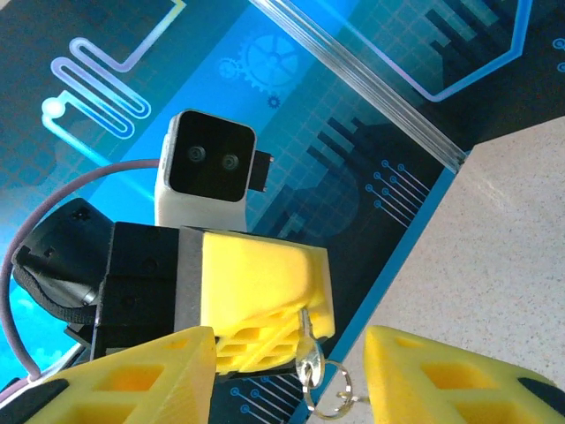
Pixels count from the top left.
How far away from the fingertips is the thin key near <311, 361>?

1.1 centimeters

